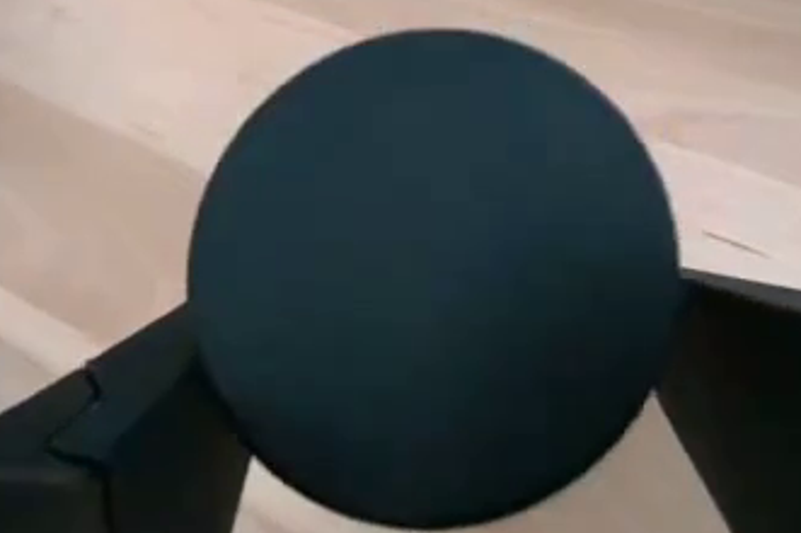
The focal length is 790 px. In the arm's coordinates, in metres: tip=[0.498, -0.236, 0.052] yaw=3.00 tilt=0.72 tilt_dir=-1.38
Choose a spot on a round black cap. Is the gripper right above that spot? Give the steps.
Round black cap: at (429, 306)
Going straight down, the gripper lands at: (465, 303)
Error right in the picture ≈ 0.004 m
Error up in the picture ≈ -0.006 m
Picture right, in the arm's axes = (cos(yaw), sin(yaw)) = (cos(3.00), sin(3.00)) = (-0.990, 0.141)
Picture up, in the arm's axes = (-sin(yaw), cos(yaw)) = (-0.141, -0.990)
Move = error right · picture right + error up · picture up = 0.004 · (-0.990, 0.141) + (-0.006) · (-0.141, -0.990) = (-0.003, 0.007) m
Goal = tip + move = (0.498, -0.236) + (-0.003, 0.007) = (0.495, -0.229) m
Length of the move = √((-0.003)² + 0.007²) = 0.008 m
Lined up (within 0.02 m)? 0.008 < 0.02, so yes
